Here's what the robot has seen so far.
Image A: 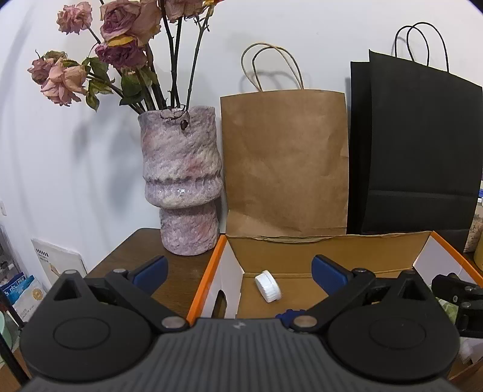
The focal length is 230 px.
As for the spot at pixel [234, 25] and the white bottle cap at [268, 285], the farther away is the spot at pixel [234, 25].
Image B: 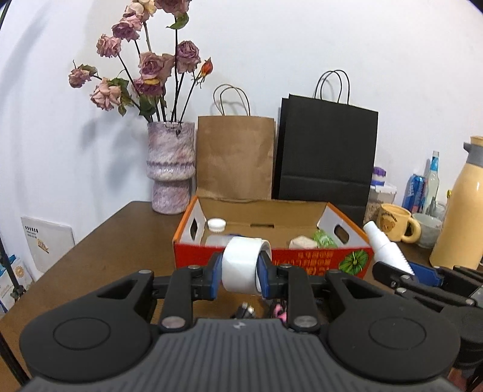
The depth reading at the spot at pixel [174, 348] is 47 mm.
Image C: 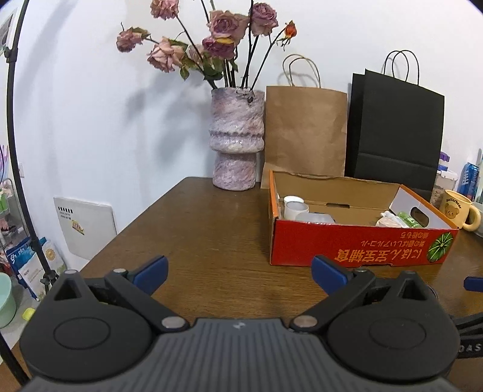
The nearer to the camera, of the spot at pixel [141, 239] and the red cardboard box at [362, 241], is the red cardboard box at [362, 241].
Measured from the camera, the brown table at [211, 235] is 359 mm away.
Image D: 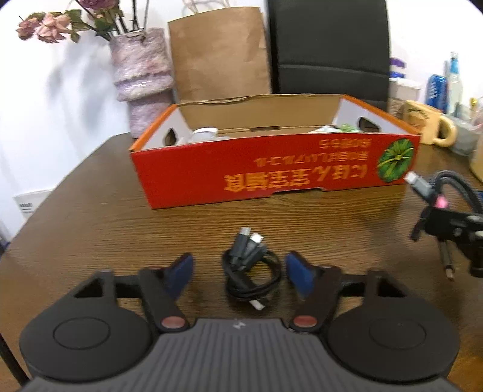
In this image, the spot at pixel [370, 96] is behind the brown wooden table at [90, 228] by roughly 172 mm.
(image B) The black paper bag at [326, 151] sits 527 mm from the camera.
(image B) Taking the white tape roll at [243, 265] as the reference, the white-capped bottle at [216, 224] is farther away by 375 mm.
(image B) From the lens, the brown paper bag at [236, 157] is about 585 mm away.
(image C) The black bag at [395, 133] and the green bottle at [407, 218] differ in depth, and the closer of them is the green bottle.
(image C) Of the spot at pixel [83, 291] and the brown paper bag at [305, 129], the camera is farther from the brown paper bag at [305, 129].
